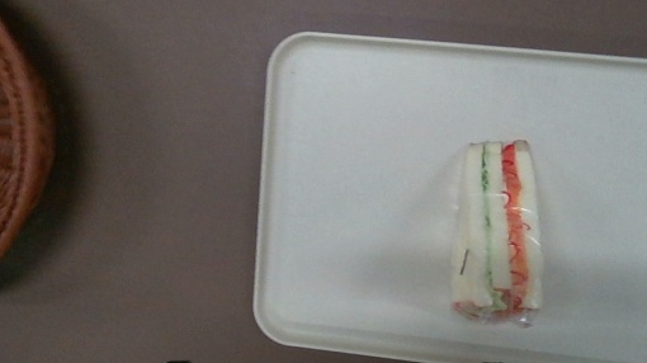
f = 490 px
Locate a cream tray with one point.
x=348, y=152
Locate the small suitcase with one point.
I can't find the small suitcase in this picture.
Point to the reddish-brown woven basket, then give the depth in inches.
x=0, y=152, 17 inches
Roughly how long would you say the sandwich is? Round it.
My estimate is 6 inches.
